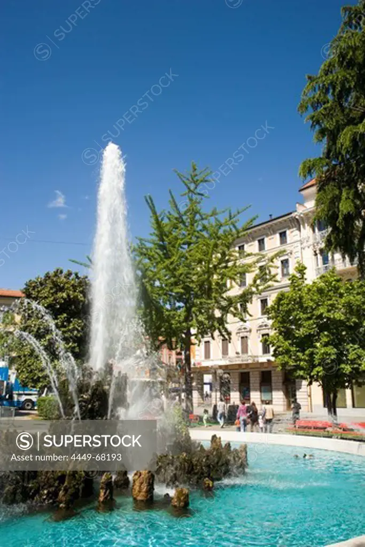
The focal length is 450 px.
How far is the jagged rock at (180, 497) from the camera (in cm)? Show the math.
Endpoints: (180, 487), (180, 509)
Physical span: about 37.7 cm
Span in pixels = 509 - 487 = 22 px
Depth = focal length * physical span / span in pixels = 450 * 37.7 / 22 = 771.1 cm
